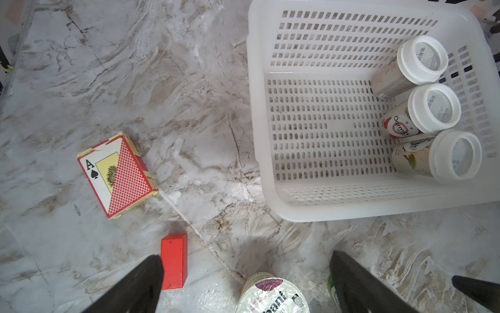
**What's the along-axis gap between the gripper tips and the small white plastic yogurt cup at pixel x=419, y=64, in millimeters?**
207 millimeters

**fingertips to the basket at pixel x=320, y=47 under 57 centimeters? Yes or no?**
Yes

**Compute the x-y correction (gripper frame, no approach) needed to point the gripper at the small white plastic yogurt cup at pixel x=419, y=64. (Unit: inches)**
Right by 9.2 inches; up by 3.6 inches

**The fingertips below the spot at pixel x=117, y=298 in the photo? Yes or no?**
No

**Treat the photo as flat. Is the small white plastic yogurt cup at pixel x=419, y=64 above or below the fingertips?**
Above

